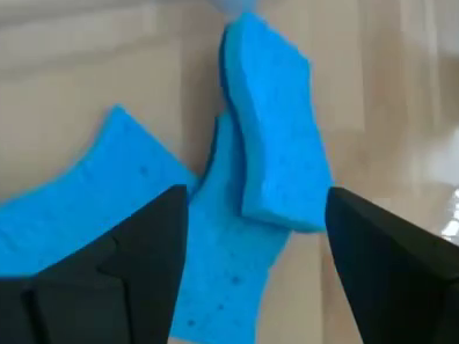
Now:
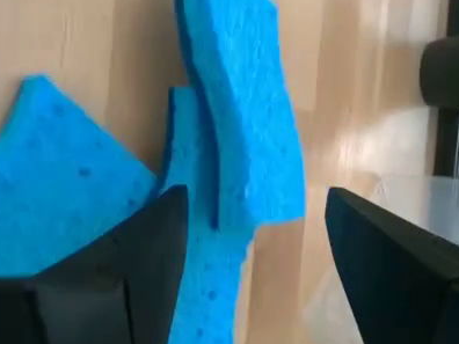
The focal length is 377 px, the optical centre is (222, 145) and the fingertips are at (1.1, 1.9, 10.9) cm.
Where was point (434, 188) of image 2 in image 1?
out of view
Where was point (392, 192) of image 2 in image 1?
out of view
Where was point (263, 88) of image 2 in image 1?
[288, 115]
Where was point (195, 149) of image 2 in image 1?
[229, 159]
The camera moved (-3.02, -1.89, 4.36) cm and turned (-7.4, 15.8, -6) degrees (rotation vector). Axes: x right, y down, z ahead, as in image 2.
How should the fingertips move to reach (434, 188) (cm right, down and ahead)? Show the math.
Same point in image 1: out of view, so can't triangulate
Estimated depth ~ 27.1 cm
Right of the camera ~ 15.4 cm
Down from the camera ~ 3.1 cm
From the fingertips = (right, down, depth) - fingertips = (15.4, 3.1, 27.1) - (1.1, 1.9, 10.9) = (14.3, 1.2, 16.2) cm
Would the fingertips close on that exact spot? no
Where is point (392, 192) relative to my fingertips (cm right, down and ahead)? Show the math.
Same point in image 1: out of view, so can't triangulate
Estimated depth ~ 28.9 cm
Right of the camera = (x - centre x) * depth / focal length = (392 - 222) * 28.9 / 377 = 13.0 cm
Down from the camera = (y - centre y) * depth / focal length = (192 - 145) * 28.9 / 377 = 3.6 cm
From the fingertips = (right, down, depth) - fingertips = (13.0, 3.6, 28.9) - (1.1, 1.9, 10.9) = (11.9, 1.7, 18.0) cm
Would the fingertips close on that exact spot? no
